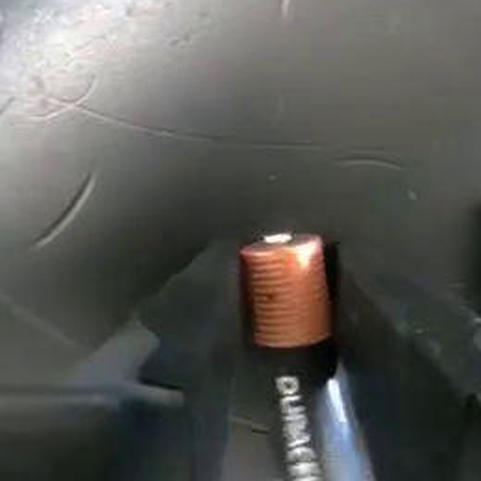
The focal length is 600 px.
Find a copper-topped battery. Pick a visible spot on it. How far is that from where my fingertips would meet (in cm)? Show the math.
Where the fingertips would meet: pixel (282, 273), depth ≈ 11.0 cm
Copper-topped battery: pixel (282, 258), depth ≈ 9.3 cm
Forward = object depth − fingertip depth = 9.3 − 11.0 = -1.7 cm
Right of the fingertips ≈ -0.2 cm
Down from the fingertips ≈ -0.5 cm
Straight-line distance = √(forward² + right² + down²) = √((-1.7)² + (-0.2)² + (-0.5)²) = 1.8 cm
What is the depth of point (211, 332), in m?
0.072
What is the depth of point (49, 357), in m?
0.100
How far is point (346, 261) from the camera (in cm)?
9.5
